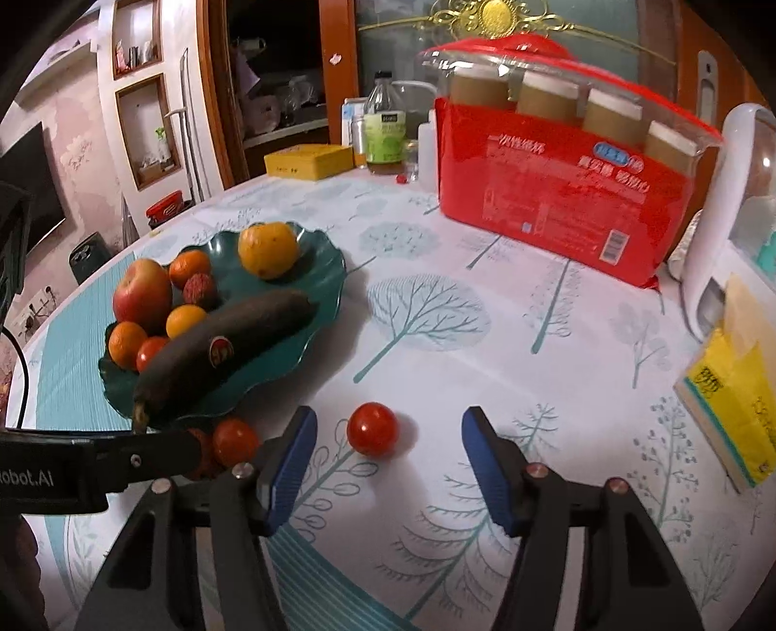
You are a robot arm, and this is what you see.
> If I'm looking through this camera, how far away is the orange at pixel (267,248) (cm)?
Roughly 22.4 cm from the viewpoint.
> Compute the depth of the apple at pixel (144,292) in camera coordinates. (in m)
I'd estimate 0.184 m.
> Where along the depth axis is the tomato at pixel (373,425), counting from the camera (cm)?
The camera is 13.9 cm from the tomato at pixel (373,425).
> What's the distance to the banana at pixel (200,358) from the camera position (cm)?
I'd say 16.3 cm.
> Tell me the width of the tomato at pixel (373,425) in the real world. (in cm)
Just about 2.6 cm.
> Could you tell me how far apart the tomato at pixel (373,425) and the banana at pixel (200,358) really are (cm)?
My estimate is 11.9 cm.
